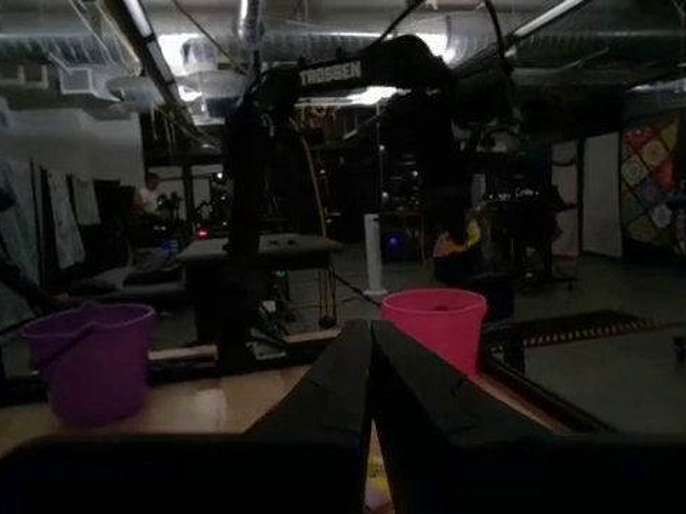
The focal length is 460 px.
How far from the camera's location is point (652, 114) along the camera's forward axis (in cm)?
526.2

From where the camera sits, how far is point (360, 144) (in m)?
5.723

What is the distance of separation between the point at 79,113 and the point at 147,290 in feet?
15.384

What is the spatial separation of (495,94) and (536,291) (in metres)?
4.629

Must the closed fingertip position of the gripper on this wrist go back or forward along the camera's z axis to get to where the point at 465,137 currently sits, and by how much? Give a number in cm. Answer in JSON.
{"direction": "forward", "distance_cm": 48.7}

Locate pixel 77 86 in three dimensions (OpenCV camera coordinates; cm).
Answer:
(-277.9, -178.9, 477.6)

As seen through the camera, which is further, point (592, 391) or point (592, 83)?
point (592, 83)

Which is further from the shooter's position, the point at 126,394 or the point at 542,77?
the point at 542,77

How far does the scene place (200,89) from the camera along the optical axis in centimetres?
508.0

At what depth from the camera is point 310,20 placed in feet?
14.993

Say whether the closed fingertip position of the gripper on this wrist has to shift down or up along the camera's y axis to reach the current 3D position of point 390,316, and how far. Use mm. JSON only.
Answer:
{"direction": "down", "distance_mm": 64}

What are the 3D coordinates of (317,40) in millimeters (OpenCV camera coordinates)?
(-252, -2161, 4651)

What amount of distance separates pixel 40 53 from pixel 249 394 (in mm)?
5013

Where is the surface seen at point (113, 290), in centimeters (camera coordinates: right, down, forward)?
(-60.8, 8.9, 121.3)

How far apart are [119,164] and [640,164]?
5842 millimetres

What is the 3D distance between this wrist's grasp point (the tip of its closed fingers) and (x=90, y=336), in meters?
0.543

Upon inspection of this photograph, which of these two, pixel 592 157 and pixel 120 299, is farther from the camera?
pixel 592 157

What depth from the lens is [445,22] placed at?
15.566 feet

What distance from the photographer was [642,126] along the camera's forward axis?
210.39 inches

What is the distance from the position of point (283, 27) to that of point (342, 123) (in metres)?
1.451

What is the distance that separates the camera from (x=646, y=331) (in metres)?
3.415

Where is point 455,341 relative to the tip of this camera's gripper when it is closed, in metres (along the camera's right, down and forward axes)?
(0.143, 0.095, 0.522)

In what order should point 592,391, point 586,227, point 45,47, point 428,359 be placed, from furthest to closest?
point 586,227 > point 45,47 > point 592,391 > point 428,359

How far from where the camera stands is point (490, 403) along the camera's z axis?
0.221 ft

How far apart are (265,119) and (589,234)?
6.058 m

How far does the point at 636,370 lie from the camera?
9.032 ft

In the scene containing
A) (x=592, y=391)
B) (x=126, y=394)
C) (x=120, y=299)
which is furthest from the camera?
(x=592, y=391)
